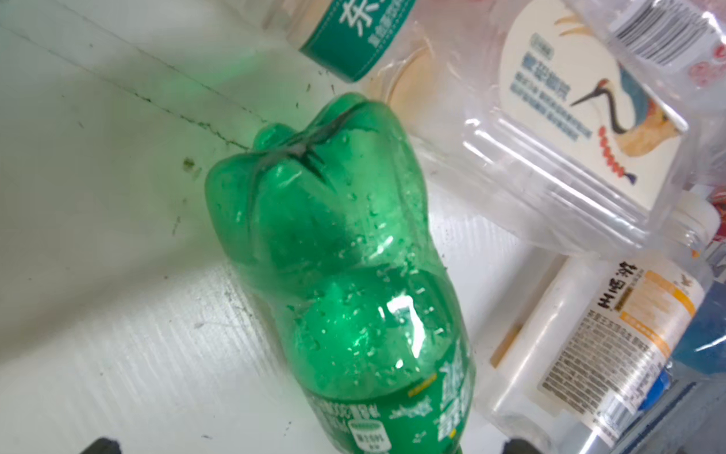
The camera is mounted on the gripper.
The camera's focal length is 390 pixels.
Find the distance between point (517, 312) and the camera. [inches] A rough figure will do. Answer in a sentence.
From the lens, point (517, 312) is about 9 in away.
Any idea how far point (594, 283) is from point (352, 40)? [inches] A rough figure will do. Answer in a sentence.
Point (352, 40) lies at a distance from point (594, 283) of about 7 in.
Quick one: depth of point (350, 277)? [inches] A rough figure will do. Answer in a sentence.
From the lens, point (350, 277) is about 4 in away.
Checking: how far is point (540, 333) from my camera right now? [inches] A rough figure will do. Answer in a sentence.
As far as I can tell, point (540, 333) is 8 in from the camera.
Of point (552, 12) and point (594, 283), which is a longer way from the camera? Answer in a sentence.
Seen from the camera, of point (552, 12) and point (594, 283) the further one is point (594, 283).
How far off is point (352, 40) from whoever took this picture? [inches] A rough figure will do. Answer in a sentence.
The distance from the camera to point (352, 40) is 4 in.
